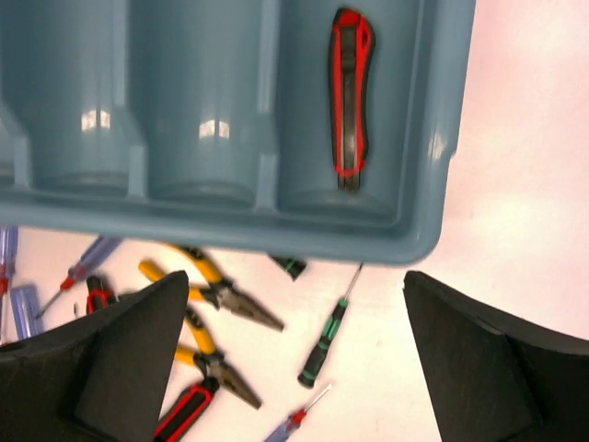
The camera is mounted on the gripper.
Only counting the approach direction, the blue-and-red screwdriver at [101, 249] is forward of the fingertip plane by 155 mm.
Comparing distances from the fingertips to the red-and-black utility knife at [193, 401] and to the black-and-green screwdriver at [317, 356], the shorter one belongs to the black-and-green screwdriver.
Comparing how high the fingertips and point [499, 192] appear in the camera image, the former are lower.
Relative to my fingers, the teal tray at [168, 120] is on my left.
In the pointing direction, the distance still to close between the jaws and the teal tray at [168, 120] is 221 mm.
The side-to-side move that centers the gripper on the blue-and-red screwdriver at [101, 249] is 207 mm left.
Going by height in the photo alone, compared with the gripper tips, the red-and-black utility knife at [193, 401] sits lower.
